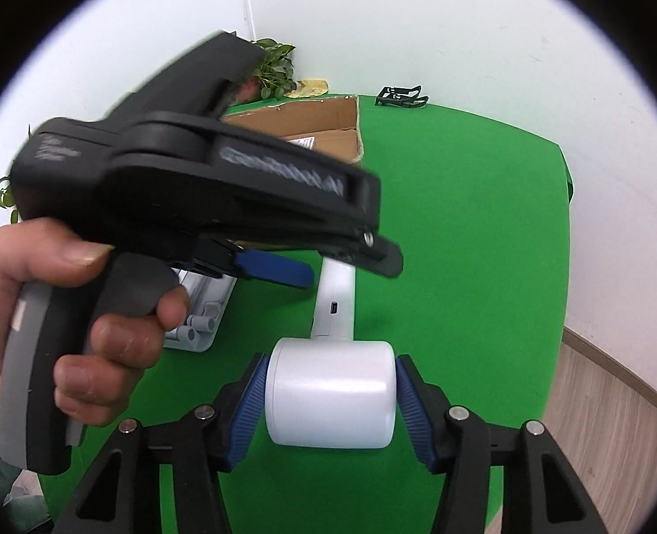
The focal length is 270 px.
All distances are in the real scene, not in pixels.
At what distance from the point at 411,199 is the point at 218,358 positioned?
25.4 cm

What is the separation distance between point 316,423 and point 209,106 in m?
0.129

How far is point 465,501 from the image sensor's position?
3.6 cm

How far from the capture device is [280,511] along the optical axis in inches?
3.94

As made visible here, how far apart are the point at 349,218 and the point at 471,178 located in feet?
1.111

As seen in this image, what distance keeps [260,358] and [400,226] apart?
0.196 metres

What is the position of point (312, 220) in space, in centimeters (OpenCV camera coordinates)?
(-0.5, -1.4, 8.0)

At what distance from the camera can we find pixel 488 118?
622 mm

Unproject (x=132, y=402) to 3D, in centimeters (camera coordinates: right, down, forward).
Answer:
(-15.1, 10.0, 14.9)

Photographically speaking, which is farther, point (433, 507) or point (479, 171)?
point (479, 171)

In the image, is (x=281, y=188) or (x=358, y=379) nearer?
(x=281, y=188)

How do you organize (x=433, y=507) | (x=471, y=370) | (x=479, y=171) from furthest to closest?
1. (x=479, y=171)
2. (x=471, y=370)
3. (x=433, y=507)

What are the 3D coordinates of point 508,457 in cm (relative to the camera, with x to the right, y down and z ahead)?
(5.5, 5.7, 5.4)

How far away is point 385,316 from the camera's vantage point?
18.7 cm

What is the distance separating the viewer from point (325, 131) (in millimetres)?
465

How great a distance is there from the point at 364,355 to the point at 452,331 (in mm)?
92

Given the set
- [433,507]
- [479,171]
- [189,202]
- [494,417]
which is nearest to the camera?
[189,202]

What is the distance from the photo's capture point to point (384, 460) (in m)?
0.118

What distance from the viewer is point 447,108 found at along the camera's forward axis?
2.263 ft

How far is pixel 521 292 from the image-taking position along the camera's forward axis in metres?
0.187

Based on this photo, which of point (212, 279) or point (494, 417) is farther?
point (212, 279)

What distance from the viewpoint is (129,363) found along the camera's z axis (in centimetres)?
7.4

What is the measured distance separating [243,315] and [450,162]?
0.363m
